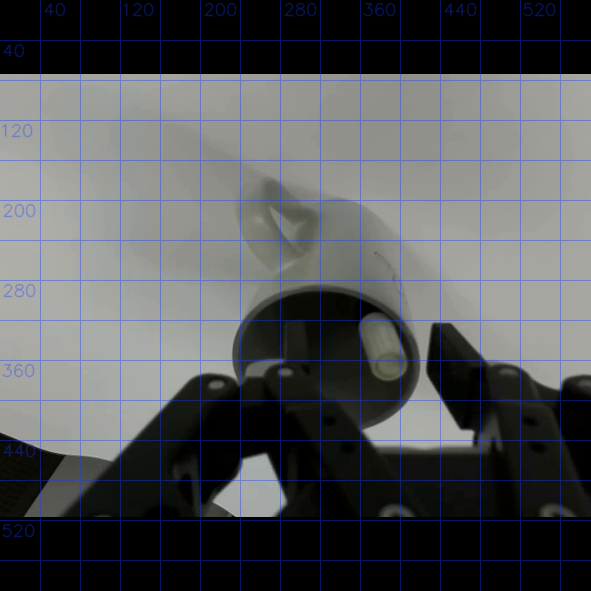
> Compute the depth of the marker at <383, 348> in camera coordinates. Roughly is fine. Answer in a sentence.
In camera coordinates, the marker at <383, 348> has a depth of 18 centimetres.
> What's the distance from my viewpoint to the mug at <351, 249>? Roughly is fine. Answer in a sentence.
From the lens, the mug at <351, 249> is about 21 centimetres away.
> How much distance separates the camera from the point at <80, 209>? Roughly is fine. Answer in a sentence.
The distance from the camera to the point at <80, 209> is 31 centimetres.
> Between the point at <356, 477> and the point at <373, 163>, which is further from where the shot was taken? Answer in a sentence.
Between the point at <373, 163> and the point at <356, 477>, the one lying at greater depth is the point at <373, 163>.
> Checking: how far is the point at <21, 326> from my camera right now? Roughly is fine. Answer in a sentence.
The range from the camera to the point at <21, 326> is 38 centimetres.
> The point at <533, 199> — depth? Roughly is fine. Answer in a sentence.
The depth at the point at <533, 199> is 27 centimetres.
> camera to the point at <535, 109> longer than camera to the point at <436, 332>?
yes
